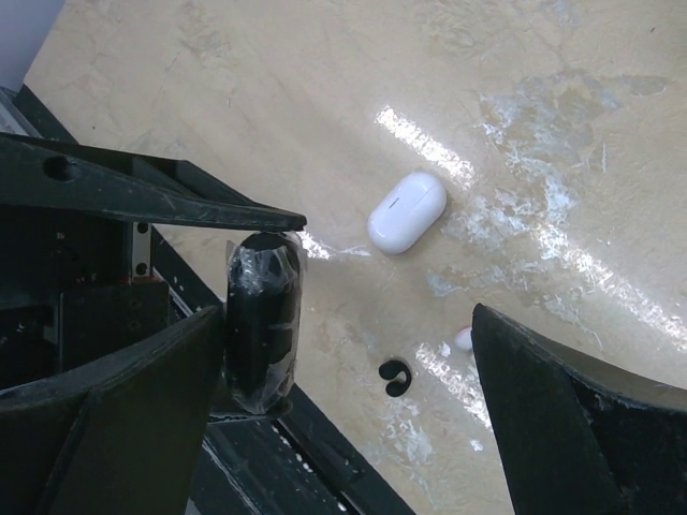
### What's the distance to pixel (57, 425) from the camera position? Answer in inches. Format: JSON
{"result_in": 2.5}

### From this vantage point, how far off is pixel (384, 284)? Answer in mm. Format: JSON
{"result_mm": 330}

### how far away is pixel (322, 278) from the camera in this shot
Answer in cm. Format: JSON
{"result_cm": 35.0}

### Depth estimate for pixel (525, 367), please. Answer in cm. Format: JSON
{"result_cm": 10.3}

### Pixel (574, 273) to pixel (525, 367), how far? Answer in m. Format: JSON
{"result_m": 0.209}

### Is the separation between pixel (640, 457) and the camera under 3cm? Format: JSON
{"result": false}

